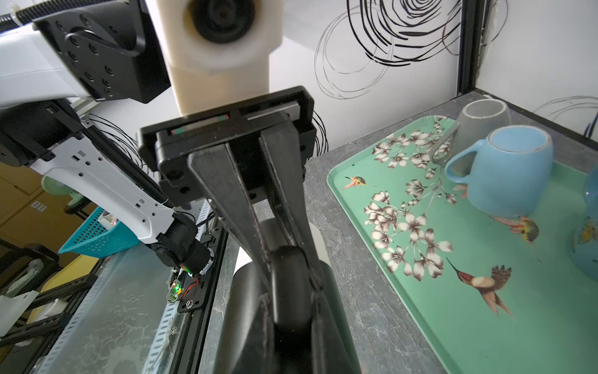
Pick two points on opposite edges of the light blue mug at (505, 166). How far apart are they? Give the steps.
Real size ≈ 12.2 cm
Opposite edges: (486, 137), (533, 210)
Size in the image = √((533 - 486)² + (210 - 137)²) = 87 px
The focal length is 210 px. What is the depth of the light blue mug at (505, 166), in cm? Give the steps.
Depth = focal length · real size / size in the image = 210 · 12.2 / 87 = 29.4 cm
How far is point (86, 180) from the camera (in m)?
0.322
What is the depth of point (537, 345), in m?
0.222
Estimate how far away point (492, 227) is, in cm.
31.0
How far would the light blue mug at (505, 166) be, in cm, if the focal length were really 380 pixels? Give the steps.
Depth = focal length · real size / size in the image = 380 · 12.2 / 87 = 53.3 cm
